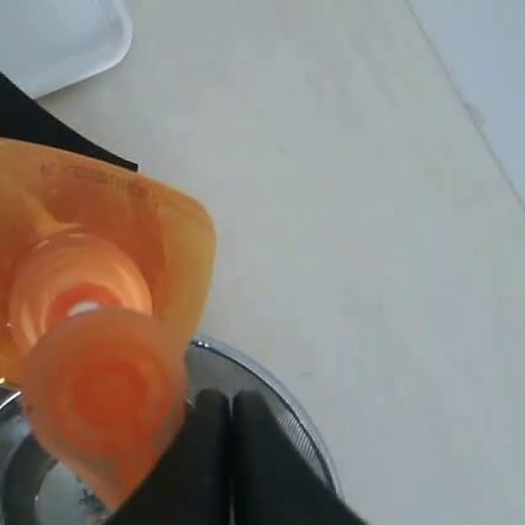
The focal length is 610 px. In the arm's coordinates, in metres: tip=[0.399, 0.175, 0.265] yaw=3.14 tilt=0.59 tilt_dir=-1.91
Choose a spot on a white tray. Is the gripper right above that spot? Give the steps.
White tray: pixel (51, 43)
Spot straight below the gripper: (134, 403)
Offset right in the image ~ -0.061 m
Offset up in the image ~ 0.223 m
Image right, in the arm's axes = (cos(yaw), sin(yaw)) = (cos(3.14), sin(3.14)) = (-1.000, 0.002)
Image up, in the arm's axes = (-sin(yaw), cos(yaw)) = (-0.002, -1.000)
Move = offset right * image right + offset up * image up = -0.061 * (-1.000, 0.002) + 0.223 * (-0.002, -1.000) = (0.061, -0.223) m
Target = tip + move = (0.399, 0.175) + (0.061, -0.223) = (0.460, -0.048) m
Distance to move = sqrt(0.061**2 + (-0.223)**2) = 0.231 m
Lined up (within 0.02 m)? 0.231 >= 0.02, so no
